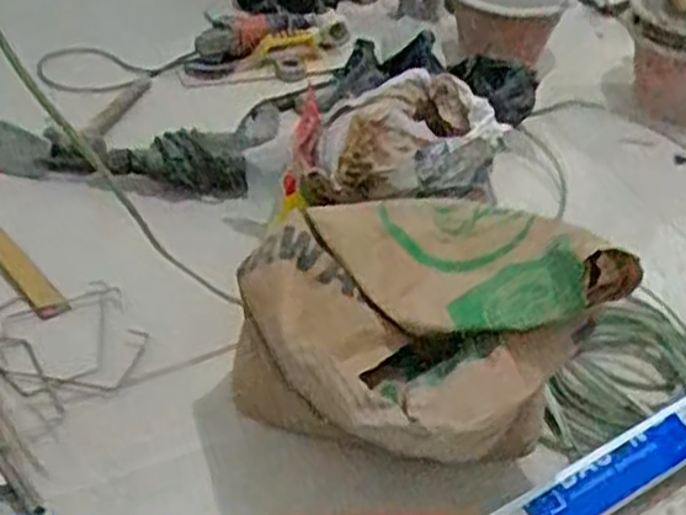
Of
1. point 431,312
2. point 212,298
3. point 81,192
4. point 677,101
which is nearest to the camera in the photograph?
point 431,312

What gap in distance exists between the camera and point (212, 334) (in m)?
1.14

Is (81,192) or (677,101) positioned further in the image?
(677,101)

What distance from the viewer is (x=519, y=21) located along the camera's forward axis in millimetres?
1635

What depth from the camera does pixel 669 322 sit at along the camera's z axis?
119.5cm

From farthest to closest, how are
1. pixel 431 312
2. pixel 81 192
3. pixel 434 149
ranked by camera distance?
pixel 81 192 > pixel 434 149 > pixel 431 312

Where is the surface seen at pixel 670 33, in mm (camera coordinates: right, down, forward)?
(558, -381, 1534)

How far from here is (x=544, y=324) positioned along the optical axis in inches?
33.52

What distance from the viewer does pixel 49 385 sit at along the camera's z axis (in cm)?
107.8

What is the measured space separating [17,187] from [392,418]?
0.79 meters

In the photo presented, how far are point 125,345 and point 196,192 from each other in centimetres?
31.0

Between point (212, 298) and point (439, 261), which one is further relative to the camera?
point (212, 298)

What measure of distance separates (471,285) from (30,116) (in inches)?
28.08

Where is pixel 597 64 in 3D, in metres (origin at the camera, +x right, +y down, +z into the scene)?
(0.487, -0.368, 1.721)

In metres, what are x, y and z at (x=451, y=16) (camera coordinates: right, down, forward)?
(0.209, -0.464, 1.742)

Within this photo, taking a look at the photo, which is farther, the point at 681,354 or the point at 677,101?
the point at 677,101

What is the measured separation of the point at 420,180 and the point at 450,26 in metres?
0.76

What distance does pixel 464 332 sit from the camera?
883 mm

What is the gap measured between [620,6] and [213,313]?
118.0 centimetres

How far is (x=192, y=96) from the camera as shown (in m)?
1.66

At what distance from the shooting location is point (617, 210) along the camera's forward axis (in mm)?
1628

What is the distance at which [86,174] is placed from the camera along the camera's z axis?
1.40 meters

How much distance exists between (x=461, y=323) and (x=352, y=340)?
0.381 ft
